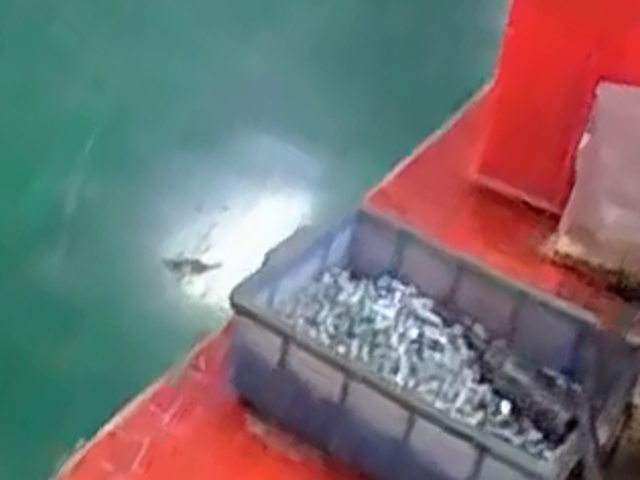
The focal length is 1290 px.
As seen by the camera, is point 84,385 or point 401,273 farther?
point 84,385

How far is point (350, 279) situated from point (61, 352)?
1.18 m

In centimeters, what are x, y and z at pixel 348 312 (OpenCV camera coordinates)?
(1.2, 3.0, 55.0)

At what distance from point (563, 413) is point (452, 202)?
0.20 m

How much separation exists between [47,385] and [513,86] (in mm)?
1044

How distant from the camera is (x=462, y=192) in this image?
69.0cm

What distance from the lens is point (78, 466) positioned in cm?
48.9

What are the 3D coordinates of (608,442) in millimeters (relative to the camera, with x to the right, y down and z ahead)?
(106, 74, 488)

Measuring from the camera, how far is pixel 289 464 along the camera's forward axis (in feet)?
1.73

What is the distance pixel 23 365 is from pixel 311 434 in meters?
1.22

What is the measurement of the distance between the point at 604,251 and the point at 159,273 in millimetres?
1373

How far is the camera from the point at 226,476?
1.676 ft

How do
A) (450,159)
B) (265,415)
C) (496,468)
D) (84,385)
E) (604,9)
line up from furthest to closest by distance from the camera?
1. (84,385)
2. (450,159)
3. (604,9)
4. (265,415)
5. (496,468)

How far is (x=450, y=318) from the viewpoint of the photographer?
555 mm

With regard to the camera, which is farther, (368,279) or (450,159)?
(450,159)

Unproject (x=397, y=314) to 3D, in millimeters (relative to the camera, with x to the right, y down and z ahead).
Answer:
(32, 31, 552)

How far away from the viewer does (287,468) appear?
52.6 centimetres

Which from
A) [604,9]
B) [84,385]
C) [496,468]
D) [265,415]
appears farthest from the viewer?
[84,385]

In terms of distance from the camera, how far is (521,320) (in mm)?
546

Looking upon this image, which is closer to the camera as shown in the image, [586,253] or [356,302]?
[356,302]

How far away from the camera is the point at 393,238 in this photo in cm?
56.7

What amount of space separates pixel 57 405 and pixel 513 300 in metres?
1.19

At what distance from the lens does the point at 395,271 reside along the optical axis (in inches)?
22.47
